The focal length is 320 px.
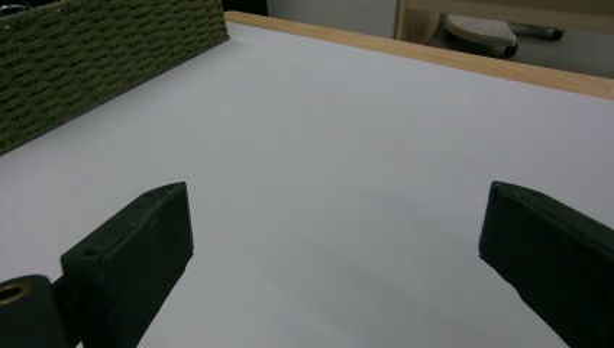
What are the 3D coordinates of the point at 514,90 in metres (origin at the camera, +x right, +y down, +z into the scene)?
(0.236, -0.094, 0.354)

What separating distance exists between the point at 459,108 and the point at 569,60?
1.694 meters

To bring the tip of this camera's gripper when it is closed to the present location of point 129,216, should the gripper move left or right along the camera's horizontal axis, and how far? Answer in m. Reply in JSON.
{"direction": "left", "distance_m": 0.050}

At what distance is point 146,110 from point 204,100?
0.072 meters

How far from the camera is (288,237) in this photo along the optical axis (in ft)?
0.795

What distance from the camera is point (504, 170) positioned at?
0.271 meters

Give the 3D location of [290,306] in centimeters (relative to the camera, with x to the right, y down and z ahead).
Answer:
(-1.0, 8.6, 20.4)

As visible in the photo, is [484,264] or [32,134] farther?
[32,134]

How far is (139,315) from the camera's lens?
0.069 m

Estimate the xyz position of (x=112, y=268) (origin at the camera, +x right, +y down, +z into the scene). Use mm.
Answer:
(-38, 19, 61)

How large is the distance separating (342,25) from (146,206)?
5.607 feet

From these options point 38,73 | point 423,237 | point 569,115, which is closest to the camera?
point 423,237

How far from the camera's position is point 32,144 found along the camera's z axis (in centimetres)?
36.2

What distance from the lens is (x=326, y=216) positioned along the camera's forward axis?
9.94 inches

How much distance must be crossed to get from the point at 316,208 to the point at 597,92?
14.57 inches

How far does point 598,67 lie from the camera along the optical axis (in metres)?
1.452

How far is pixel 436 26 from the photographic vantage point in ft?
5.965

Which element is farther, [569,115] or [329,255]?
[569,115]

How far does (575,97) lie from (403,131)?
194mm

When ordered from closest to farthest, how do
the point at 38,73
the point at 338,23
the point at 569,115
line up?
1. the point at 569,115
2. the point at 38,73
3. the point at 338,23

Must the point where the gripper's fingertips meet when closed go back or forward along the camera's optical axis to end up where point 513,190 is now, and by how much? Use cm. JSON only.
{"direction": "back", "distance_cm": 2.9}

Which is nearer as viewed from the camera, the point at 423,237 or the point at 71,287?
the point at 71,287

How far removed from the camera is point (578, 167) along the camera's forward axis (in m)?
0.266

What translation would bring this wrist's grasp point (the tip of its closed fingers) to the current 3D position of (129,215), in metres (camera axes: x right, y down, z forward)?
(-0.050, 0.003, -0.040)

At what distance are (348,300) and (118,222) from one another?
0.545 feet

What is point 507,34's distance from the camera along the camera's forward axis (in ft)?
5.155

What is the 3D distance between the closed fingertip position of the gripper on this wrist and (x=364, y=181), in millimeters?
169
